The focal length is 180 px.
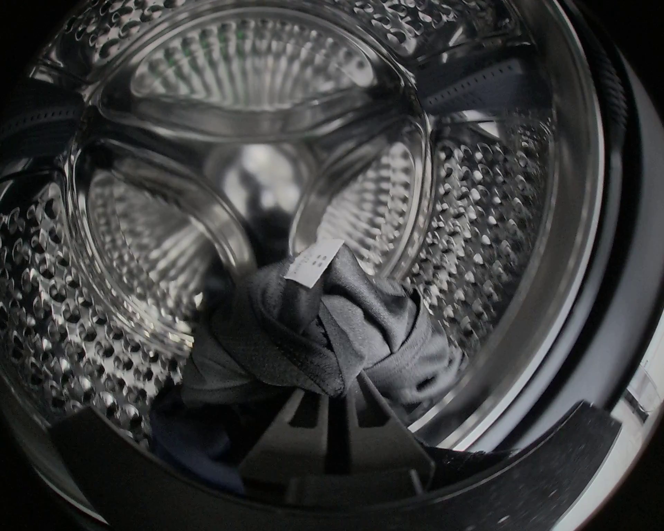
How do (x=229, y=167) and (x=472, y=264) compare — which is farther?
(x=472, y=264)

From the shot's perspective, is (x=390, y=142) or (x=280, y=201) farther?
(x=390, y=142)

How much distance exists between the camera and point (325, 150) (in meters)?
0.167

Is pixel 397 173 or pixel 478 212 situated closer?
pixel 478 212

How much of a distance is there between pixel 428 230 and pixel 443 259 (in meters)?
0.055

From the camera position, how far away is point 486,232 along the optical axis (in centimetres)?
18.4

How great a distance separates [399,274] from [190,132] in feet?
1.143

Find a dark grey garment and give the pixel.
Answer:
(291, 339)

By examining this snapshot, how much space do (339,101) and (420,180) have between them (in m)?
0.175

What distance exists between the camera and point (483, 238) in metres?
0.188

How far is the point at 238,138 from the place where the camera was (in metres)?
0.131

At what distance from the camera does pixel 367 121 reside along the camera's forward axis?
0.176 meters

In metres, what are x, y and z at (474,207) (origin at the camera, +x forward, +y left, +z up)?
(0.192, -0.187, 0.075)

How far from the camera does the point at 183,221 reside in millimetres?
142

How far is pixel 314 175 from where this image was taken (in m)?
0.170

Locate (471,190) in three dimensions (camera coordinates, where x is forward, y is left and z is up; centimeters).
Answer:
(19.0, -18.4, 9.9)

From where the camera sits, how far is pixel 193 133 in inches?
4.53

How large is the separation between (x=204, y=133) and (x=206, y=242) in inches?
4.08
